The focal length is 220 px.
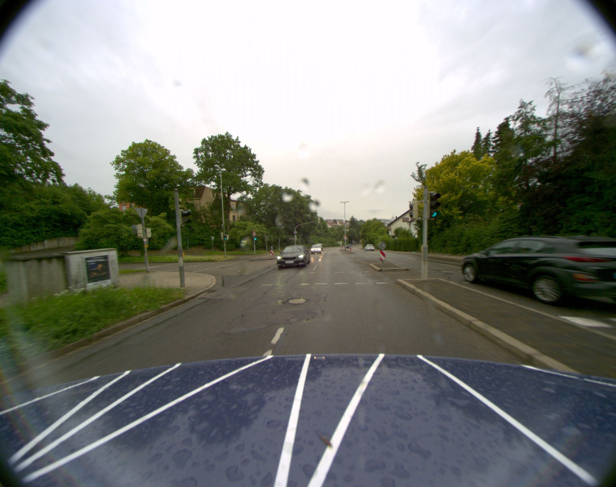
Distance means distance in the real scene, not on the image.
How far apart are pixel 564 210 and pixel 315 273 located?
534 inches

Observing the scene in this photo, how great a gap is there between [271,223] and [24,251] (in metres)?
38.7

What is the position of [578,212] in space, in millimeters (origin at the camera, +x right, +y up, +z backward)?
(13526, 1667, -10882)

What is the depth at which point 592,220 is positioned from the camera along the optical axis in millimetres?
10370

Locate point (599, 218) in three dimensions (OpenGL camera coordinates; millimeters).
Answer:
(13495, 1253, -10052)

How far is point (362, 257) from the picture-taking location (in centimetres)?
2140

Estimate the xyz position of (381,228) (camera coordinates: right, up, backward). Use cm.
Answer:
(2128, 513, -6343)

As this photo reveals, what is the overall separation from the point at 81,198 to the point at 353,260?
59.9 meters

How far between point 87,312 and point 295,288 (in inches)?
217

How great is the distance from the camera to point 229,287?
898 centimetres

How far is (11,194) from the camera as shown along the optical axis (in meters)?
12.6

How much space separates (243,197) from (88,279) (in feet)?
124

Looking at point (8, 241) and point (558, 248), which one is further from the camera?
point (8, 241)

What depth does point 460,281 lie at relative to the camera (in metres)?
8.35

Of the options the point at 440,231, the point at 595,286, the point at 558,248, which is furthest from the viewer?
the point at 440,231

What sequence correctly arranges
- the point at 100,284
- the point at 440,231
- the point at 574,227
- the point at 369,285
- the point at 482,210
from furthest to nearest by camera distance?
the point at 440,231
the point at 482,210
the point at 574,227
the point at 369,285
the point at 100,284

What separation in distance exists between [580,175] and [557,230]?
334cm

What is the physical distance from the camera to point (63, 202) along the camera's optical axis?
114 ft

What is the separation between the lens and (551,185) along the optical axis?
487 inches

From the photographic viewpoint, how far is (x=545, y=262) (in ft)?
16.2

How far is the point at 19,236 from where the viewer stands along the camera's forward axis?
28.5m

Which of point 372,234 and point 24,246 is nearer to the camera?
point 24,246

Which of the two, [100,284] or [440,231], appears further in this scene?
[440,231]
